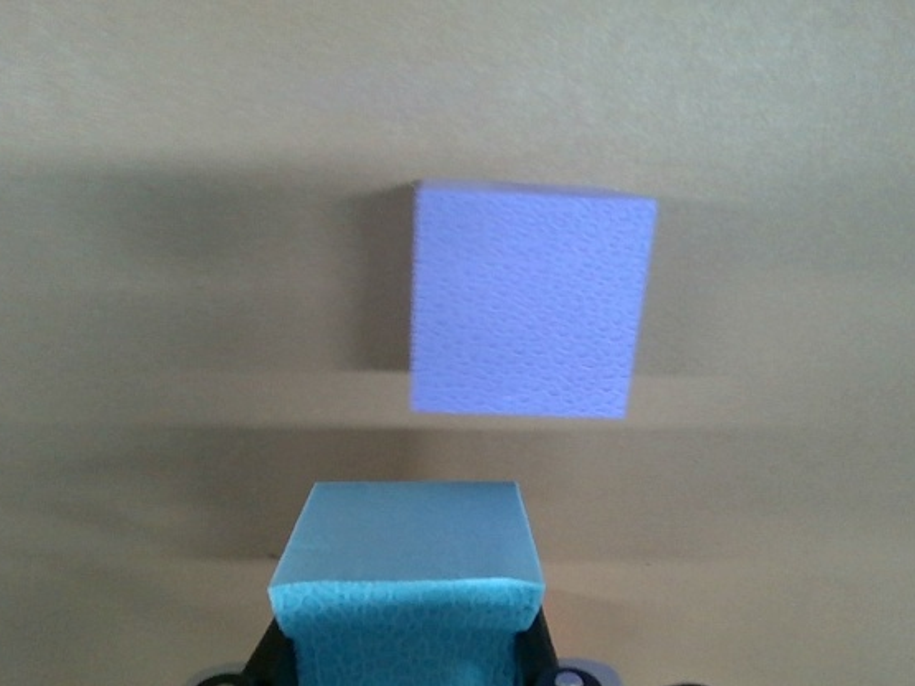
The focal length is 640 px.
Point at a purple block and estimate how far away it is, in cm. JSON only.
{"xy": [533, 300], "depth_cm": 16.1}
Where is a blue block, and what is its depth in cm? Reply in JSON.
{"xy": [404, 612], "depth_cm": 13.5}
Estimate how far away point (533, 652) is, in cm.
13.1
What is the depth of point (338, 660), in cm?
13.6
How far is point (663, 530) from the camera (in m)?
0.261
